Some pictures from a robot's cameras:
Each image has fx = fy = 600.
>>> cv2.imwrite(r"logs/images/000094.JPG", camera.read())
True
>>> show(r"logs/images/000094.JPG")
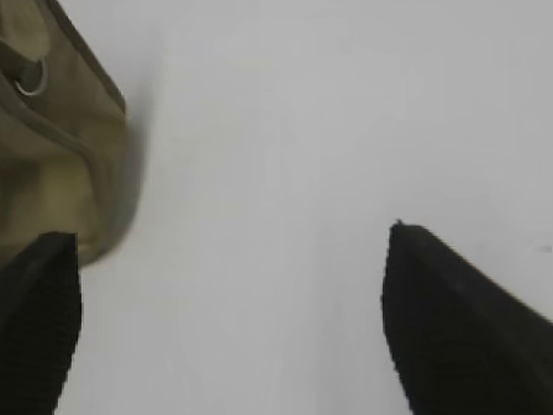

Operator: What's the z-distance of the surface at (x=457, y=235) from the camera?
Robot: 40.9 centimeters
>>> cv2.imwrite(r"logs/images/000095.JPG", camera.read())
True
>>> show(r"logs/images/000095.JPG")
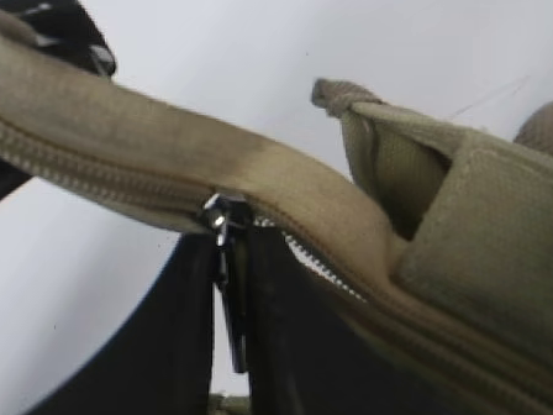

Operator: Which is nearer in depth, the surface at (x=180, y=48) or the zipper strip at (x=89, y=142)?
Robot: The zipper strip at (x=89, y=142)
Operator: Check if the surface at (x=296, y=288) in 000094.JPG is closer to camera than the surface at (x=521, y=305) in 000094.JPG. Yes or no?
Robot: No
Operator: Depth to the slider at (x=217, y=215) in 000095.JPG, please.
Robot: 11.3 centimeters
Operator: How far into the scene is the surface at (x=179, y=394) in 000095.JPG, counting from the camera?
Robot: 6.9 centimeters
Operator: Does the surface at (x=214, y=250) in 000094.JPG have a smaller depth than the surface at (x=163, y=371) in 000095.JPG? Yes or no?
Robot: No
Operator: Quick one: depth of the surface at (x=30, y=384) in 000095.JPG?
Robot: 42.3 centimeters
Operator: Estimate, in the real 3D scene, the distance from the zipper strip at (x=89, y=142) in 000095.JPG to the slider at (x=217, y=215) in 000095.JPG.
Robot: 2.7 centimeters
